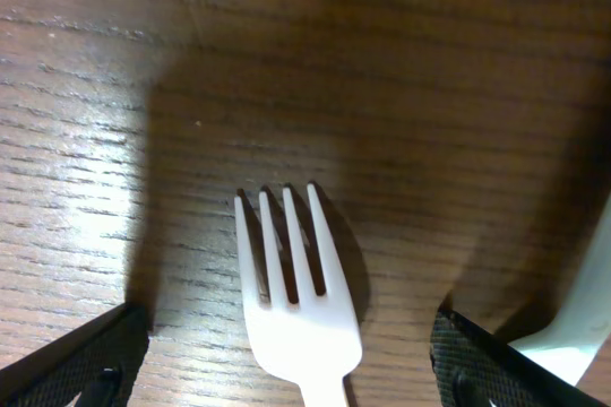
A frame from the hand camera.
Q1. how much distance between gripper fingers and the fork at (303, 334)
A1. I'd put it at 15 millimetres.

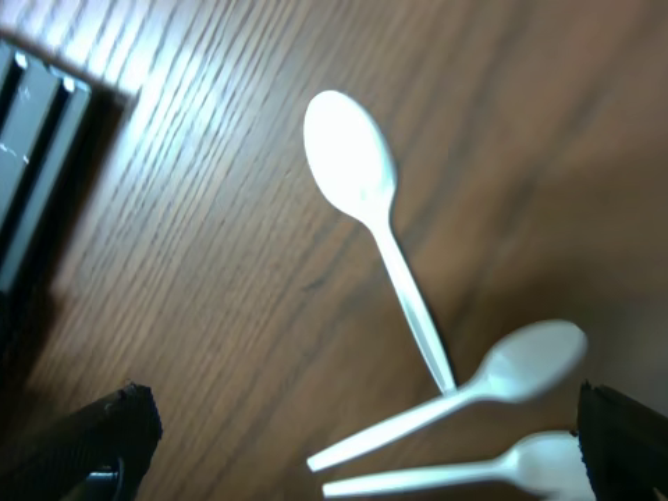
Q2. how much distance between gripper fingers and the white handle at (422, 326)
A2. I'd put it at 150 millimetres.

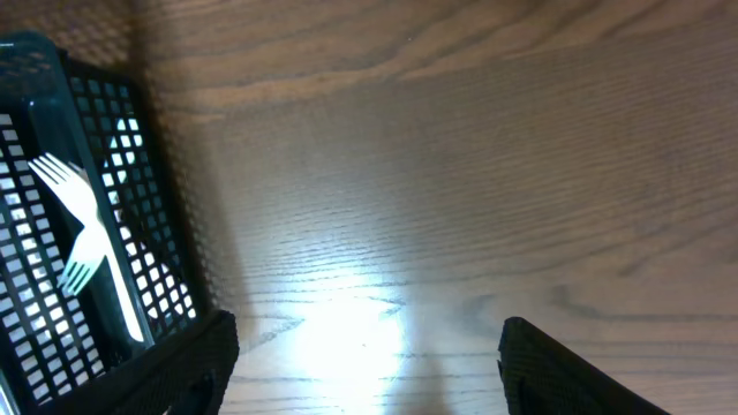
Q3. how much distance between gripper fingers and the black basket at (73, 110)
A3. I'd put it at 233 millimetres.

